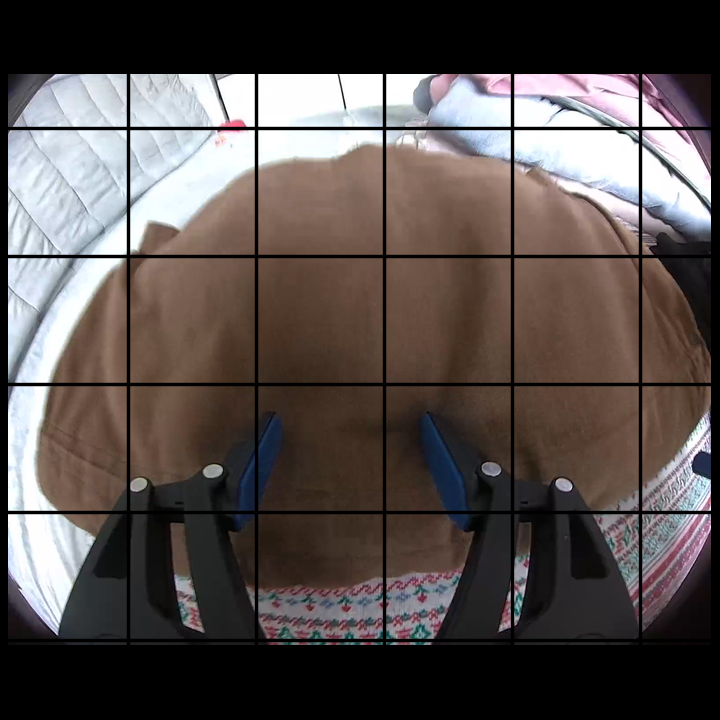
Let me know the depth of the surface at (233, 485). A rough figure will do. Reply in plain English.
3 inches, roughly.
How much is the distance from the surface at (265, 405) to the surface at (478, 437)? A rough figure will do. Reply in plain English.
Close to 4 inches.
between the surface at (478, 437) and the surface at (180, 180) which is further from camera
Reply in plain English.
That would be the surface at (180, 180).
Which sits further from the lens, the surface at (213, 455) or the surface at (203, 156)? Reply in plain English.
My answer is the surface at (203, 156).
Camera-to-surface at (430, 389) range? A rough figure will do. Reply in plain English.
Approximately 4 inches.
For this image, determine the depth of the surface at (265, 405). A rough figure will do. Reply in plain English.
Close to 5 inches.
